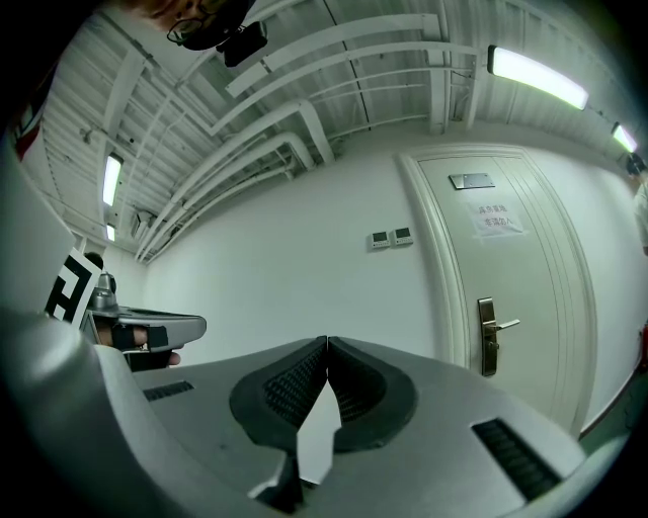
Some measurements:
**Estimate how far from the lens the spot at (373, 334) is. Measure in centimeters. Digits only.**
61.5

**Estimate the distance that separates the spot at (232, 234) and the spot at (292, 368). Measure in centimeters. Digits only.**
157.9

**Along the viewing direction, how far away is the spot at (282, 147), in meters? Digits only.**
1.155

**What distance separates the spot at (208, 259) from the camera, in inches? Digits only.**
54.5

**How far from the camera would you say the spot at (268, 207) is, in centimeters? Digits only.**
123.9

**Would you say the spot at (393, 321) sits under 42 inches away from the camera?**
Yes

